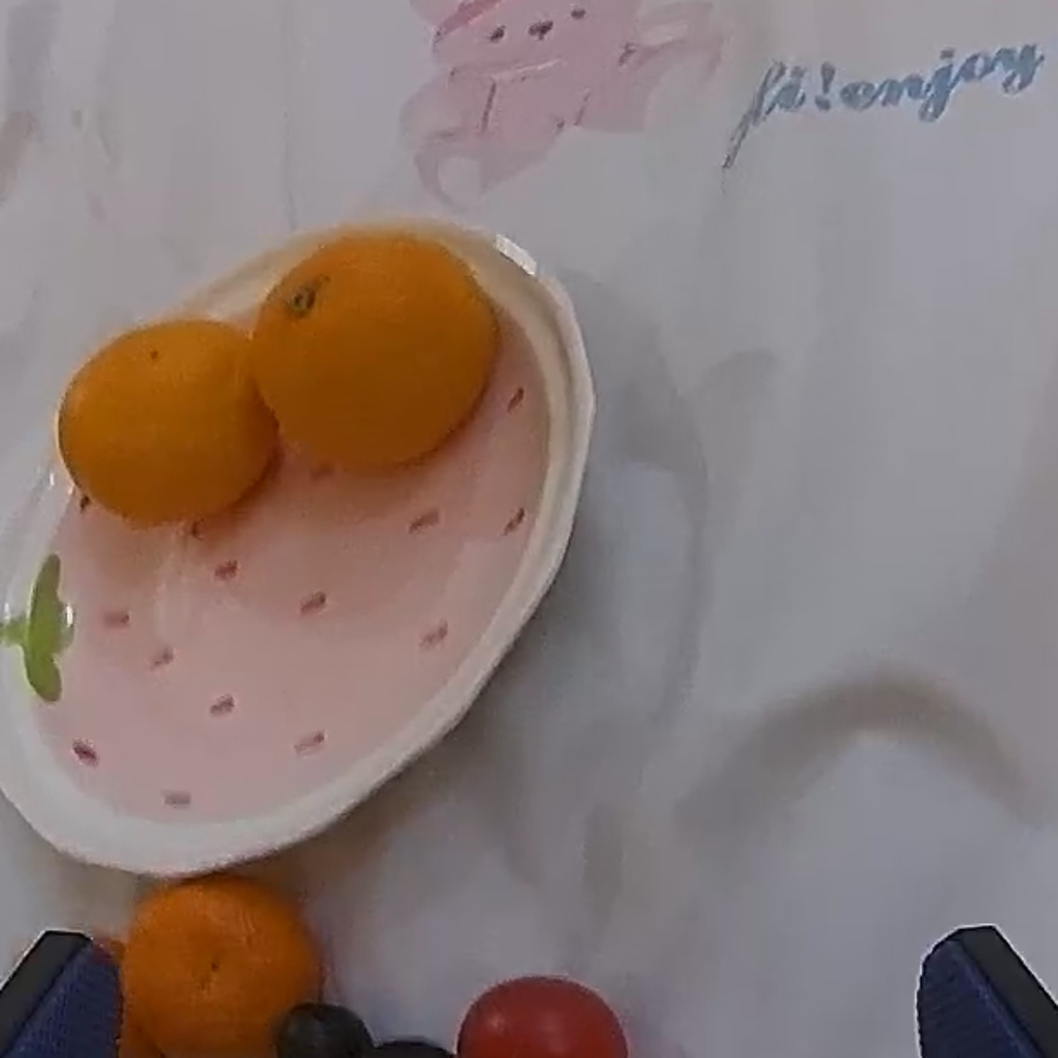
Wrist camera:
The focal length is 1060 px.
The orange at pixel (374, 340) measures 0.06 meters across.
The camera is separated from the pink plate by 0.28 meters.
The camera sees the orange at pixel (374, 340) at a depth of 0.24 meters.
